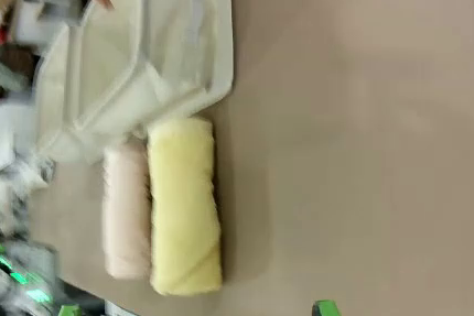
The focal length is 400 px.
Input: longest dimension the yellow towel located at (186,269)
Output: 20.4 cm end to end.
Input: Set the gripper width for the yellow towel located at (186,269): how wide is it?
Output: I'd put it at 7.4 cm.
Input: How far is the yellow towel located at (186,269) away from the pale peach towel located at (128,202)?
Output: I'd say 19.4 cm.
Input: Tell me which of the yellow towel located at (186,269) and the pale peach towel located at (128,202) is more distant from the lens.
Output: Farther: the pale peach towel
